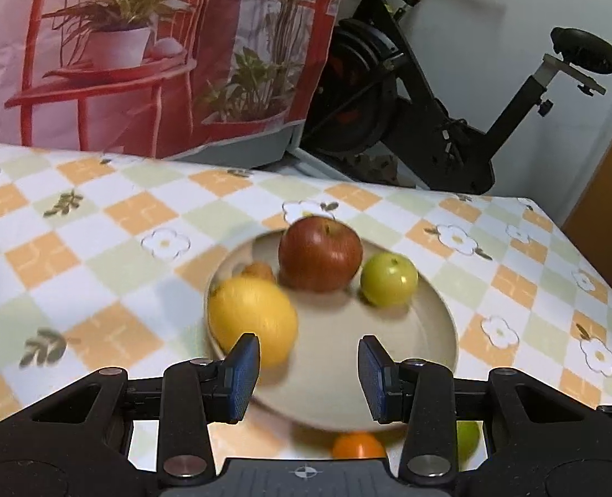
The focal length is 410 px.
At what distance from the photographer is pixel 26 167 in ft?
1.275

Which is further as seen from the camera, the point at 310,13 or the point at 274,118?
the point at 274,118

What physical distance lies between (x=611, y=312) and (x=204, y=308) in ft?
1.605

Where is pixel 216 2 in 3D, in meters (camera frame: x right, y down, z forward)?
(-0.205, -0.563, 0.812)

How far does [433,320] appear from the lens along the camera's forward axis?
13.09 inches

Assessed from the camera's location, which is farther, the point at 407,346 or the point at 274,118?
the point at 274,118

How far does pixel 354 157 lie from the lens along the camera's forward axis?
4.721 feet

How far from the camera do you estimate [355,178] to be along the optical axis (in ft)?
4.806

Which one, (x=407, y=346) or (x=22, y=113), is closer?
(x=407, y=346)

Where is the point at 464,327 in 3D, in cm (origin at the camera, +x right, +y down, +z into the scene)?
(14.6, 7.3, 35.7)

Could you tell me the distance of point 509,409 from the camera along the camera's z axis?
2.93 inches

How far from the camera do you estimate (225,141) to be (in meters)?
1.136

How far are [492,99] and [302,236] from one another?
128.1 cm

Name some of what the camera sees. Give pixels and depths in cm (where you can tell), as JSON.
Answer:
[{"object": "exercise bike", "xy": [426, 109]}, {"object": "lemon", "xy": [255, 321], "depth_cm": 24.8}, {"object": "plate", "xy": [343, 347], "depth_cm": 30.7}]

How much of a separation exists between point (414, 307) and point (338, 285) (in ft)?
0.245

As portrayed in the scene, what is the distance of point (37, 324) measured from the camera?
25.4 cm

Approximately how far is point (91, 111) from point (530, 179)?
1.380 metres

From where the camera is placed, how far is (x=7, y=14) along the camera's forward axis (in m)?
0.469
